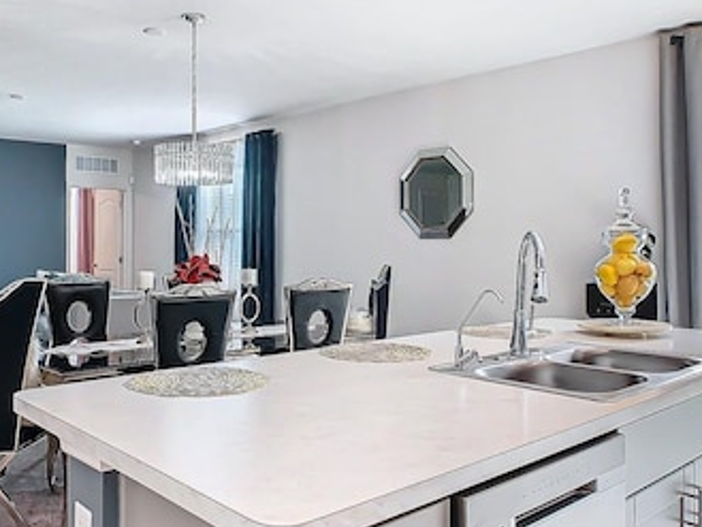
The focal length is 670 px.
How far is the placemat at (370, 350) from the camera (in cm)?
223.8
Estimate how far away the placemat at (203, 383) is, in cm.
175.0
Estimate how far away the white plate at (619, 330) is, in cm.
252.1
